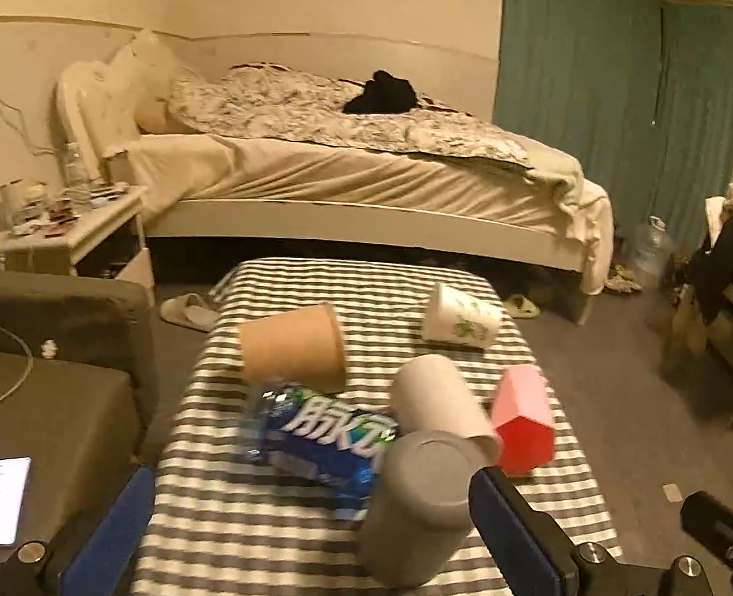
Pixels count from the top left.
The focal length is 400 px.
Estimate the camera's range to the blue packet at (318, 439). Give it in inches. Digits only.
10.2
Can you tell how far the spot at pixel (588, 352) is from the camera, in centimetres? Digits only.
147.1
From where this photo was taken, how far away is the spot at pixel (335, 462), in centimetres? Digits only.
25.6
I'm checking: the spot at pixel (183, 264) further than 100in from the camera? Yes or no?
no
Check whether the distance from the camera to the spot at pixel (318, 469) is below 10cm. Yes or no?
no
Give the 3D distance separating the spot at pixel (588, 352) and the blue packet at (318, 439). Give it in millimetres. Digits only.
1550
